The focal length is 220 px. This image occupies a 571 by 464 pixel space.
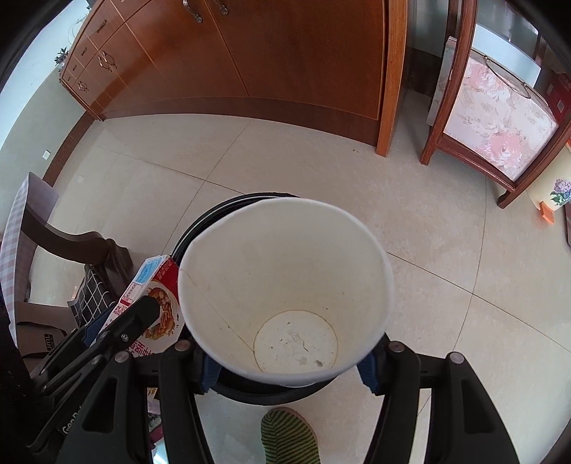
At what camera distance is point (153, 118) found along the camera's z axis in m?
0.86

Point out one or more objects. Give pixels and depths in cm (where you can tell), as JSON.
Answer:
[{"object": "striped slipper", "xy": [289, 437]}, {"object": "paper cup", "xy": [286, 278], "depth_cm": 11.8}]

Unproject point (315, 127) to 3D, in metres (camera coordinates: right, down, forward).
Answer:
(0.080, -0.348, 0.573)

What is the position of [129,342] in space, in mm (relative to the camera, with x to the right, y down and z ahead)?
(-94, 57, 95)

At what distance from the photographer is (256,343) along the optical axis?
0.421 ft

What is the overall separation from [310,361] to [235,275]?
70 millimetres

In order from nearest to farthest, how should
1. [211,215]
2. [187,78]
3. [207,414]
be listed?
[211,215] → [207,414] → [187,78]

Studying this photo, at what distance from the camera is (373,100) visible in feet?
1.24

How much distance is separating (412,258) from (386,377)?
43.2 centimetres

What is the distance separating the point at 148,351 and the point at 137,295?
4.2cm

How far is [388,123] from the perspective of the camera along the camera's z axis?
1.332 ft

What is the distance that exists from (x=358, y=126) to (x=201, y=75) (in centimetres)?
51.4

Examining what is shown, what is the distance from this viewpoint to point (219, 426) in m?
0.39

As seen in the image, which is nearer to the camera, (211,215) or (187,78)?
(211,215)

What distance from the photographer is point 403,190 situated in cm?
47.5

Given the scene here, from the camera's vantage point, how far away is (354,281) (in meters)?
0.10

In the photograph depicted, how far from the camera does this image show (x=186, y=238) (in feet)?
0.85

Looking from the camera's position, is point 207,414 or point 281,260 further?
point 207,414
